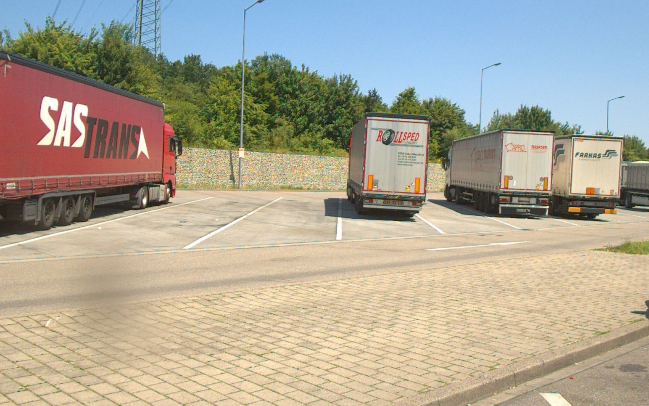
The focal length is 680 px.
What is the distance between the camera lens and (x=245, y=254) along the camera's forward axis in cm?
1450

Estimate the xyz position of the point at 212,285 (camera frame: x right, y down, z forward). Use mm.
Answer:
(-1621, 1125, 9906)

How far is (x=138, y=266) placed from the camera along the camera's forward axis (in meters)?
12.2

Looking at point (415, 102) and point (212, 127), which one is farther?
point (415, 102)

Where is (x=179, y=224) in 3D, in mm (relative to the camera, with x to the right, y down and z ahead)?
(-4427, 630, 21028)

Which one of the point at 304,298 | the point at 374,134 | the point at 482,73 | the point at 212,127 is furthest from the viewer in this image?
the point at 482,73

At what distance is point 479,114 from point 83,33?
3892 centimetres

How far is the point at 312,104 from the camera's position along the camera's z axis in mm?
57694

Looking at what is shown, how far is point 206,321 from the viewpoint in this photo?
22.4 ft

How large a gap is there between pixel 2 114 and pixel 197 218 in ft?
30.1

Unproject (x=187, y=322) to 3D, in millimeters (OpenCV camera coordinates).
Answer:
(-1348, 1118, 6774)

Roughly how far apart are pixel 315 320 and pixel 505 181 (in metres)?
26.3

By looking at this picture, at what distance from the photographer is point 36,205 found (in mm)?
17449

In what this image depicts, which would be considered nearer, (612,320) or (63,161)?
(612,320)

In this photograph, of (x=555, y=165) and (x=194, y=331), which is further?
(x=555, y=165)

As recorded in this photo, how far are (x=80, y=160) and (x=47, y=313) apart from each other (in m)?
13.6

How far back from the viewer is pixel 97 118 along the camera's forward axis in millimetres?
20726

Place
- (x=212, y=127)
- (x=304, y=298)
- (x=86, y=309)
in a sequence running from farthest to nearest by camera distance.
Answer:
(x=212, y=127)
(x=304, y=298)
(x=86, y=309)

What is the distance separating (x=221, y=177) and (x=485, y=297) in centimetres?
4039

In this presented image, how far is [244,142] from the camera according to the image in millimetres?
52229

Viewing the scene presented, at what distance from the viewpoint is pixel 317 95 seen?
58.6 meters

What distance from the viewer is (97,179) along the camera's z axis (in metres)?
21.0

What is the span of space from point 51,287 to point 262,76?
158ft
